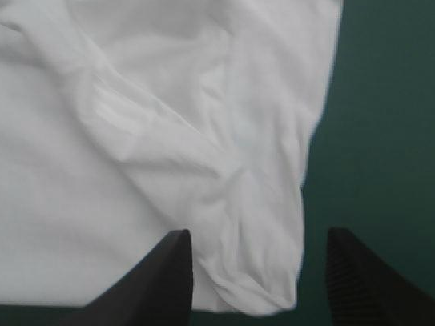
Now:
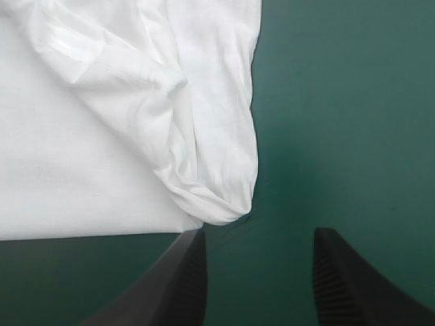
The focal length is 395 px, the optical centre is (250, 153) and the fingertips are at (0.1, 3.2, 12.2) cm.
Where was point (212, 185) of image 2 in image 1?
[253, 269]
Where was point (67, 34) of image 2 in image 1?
[115, 98]
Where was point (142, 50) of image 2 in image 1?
[199, 129]
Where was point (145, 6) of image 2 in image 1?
[207, 82]
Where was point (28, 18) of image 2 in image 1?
[76, 85]
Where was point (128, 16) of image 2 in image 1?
[188, 91]
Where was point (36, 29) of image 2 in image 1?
[83, 97]
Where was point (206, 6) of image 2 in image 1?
[268, 84]
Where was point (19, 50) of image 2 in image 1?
[58, 109]
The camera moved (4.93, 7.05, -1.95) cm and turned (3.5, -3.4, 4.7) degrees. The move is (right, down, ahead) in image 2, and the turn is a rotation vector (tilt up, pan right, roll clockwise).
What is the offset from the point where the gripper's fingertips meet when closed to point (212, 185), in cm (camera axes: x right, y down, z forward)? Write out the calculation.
Match in image 1: (253, 269)
Lens distortion: small
Corrected for the turn = (253, 269) rotated by (-3.5, 3.4, -4.7) degrees = (287, 294)
Disparity in y = 294 - 185 = 109 px
Pixels from centre = 294 - 153 = 141 px
Depth = (focal length * move down - pixels from centre * move ahead) / disparity = (395 * 7.05 - 141 * (-1.95)) / 109 = (2784.75 - (-274.95)) / 109 = 3059.7 / 109 = 28.1 cm
Right of the camera = (x - centre x) * depth / focal length = (212 - 250) * 28.1 / 395 = -2.7 cm
Down from the camera = (y - centre y) * depth / focal length = (185 - 153) * 28.1 / 395 = 2.3 cm
Offset = (right, down, depth) - fingertips = (-2.7, 2.3, 28.1) - (0.1, 3.2, 12.2) = (-2.8, -0.9, 15.9) cm
Would the fingertips close on that exact spot? no
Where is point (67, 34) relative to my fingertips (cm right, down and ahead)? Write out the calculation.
Match in image 1: (115, 98)
Lens distortion: small
Corrected for the turn = (115, 98) rotated by (-3.5, 3.4, -4.7) degrees = (138, 133)
Disparity in y = 133 - 34 = 99 px
Pixels from centre = 133 - 153 = -20 px
Depth = (focal length * move down - pixels from centre * move ahead) / disparity = (395 * 7.05 - (-20) * (-1.95)) / 99 = (2784.75 - 39) / 99 = 2745.75 / 99 = 27.7 cm
Right of the camera = (x - centre x) * depth / focal length = (67 - 250) * 27.7 / 395 = -12.8 cm
Down from the camera = (y - centre y) * depth / focal length = (34 - 153) * 27.7 / 395 = -8.3 cm
Offset = (right, down, depth) - fingertips = (-12.8, -8.3, 27.7) - (0.1, 3.2, 12.2) = (-12.9, -11.5, 15.5) cm
Would the fingertips close on that exact spot? no
